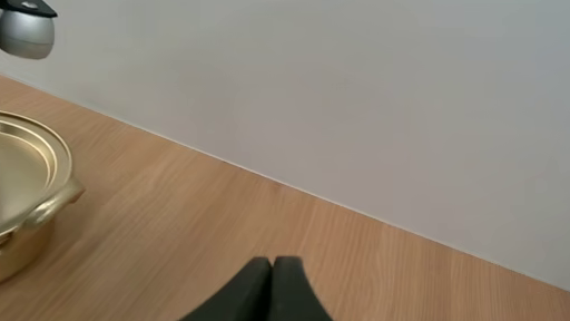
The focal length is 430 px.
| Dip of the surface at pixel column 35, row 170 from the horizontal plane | 4 degrees |
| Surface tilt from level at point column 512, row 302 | 0 degrees |
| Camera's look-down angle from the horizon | 36 degrees |
